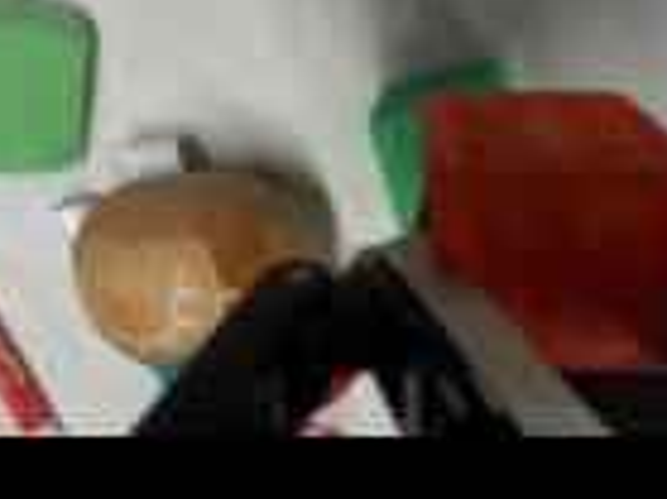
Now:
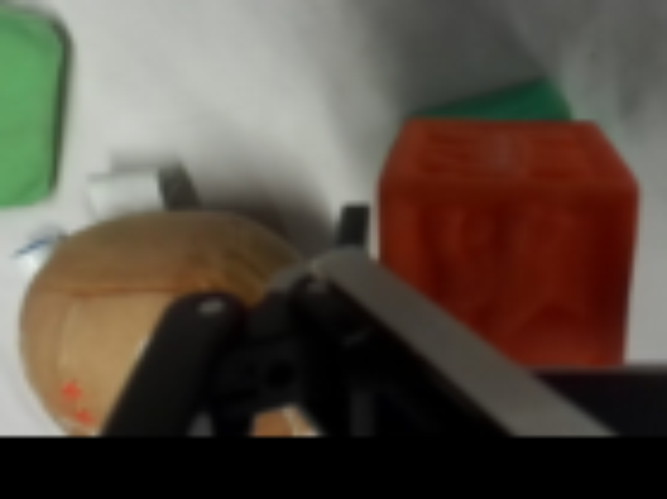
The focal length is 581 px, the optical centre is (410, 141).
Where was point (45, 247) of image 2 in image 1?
[79, 203]
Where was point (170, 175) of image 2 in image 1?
[186, 142]
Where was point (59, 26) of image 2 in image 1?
[87, 18]
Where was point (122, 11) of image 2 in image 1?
[139, 5]
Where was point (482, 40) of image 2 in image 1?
[442, 29]
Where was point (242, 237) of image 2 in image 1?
[250, 192]
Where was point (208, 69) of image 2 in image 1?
[214, 53]
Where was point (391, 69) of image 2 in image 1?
[368, 53]
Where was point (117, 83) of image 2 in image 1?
[136, 65]
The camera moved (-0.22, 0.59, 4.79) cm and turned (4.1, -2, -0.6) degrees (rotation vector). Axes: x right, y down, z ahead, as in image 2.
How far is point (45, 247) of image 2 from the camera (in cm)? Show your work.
Same point in image 1: (79, 203)
Lens distortion: small
With the camera's turn undone = (79, 203) rotated by (-4.1, 2, 0.6) degrees = (101, 241)
Shift in x = 101 - 45 = 56 px
Pixels from centre = 101 - 410 = -309 px
Depth = (focal length · move right - pixels from centre · move ahead) / shift = (581 · (-0.22) - (-309) · 4.79) / 56 = (-127.82 - (-1480.11)) / 56 = 1352.29 / 56 = 24.1 cm
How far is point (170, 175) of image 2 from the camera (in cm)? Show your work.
Same point in image 1: (186, 142)
Lens distortion: small
With the camera's turn undone = (186, 142) rotated by (-4.1, 2, 0.6) degrees = (208, 181)
Shift in x = 208 - 170 = 38 px
Pixels from centre = 208 - 410 = -202 px
Depth = (focal length · move right - pixels from centre · move ahead) / shift = (581 · (-0.22) - (-202) · 4.79) / 38 = (-127.82 - (-967.58)) / 38 = 839.76 / 38 = 22.1 cm
